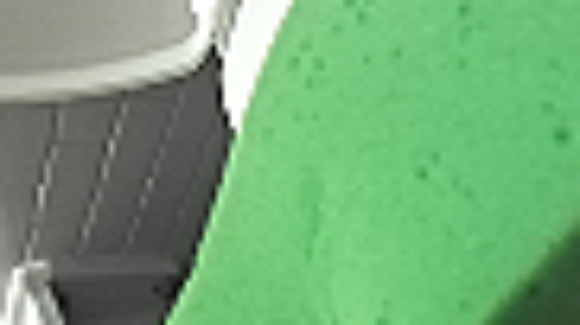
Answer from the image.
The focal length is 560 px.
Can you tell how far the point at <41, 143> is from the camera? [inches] 30 inches
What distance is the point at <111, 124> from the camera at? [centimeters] 79 centimeters
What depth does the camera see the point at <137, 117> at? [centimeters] 81 centimeters
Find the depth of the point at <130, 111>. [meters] 0.79 meters
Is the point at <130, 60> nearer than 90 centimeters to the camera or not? Yes
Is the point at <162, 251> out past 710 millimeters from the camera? Yes
